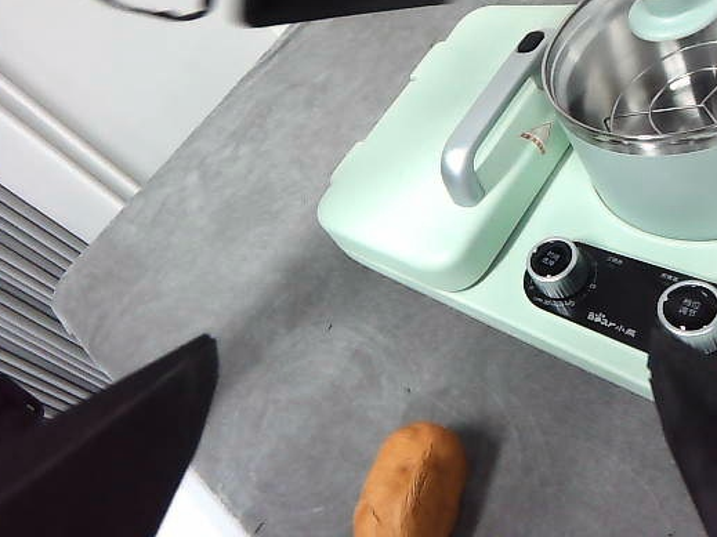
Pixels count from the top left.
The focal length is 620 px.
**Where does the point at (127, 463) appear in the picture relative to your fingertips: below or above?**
below

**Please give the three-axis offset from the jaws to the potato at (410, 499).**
left: 13 mm, then down: 214 mm, then forward: 167 mm

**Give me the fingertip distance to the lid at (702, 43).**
around 268 mm

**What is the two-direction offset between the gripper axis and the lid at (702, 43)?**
right: 139 mm, then up: 33 mm

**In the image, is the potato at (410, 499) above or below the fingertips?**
below

